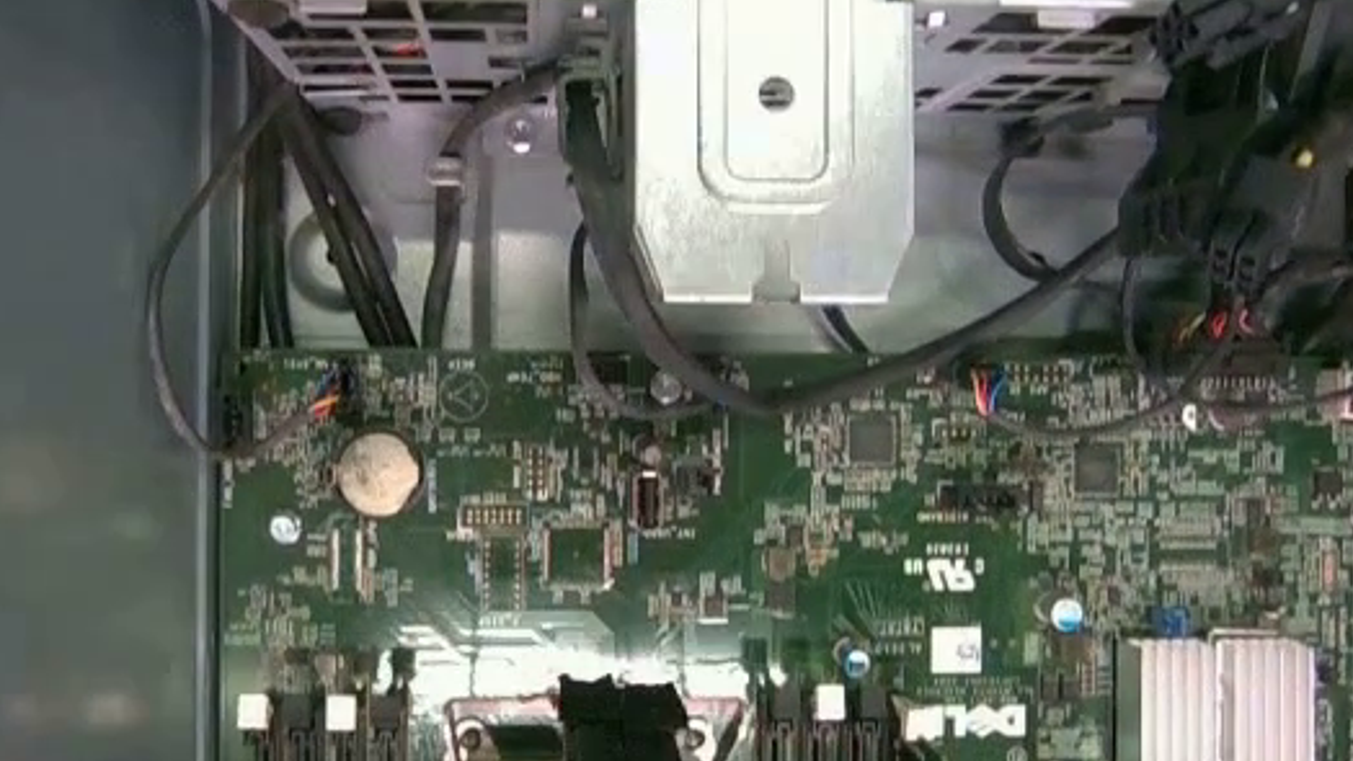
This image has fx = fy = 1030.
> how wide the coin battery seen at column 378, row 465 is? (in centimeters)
Best guess: 2.0 cm.
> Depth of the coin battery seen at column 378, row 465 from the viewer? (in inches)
Roughly 9.8 in.
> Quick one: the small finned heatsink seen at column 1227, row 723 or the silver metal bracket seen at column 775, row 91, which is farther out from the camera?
I'd go with the small finned heatsink.
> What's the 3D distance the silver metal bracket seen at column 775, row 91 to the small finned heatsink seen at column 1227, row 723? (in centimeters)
Roughly 20.3 cm.
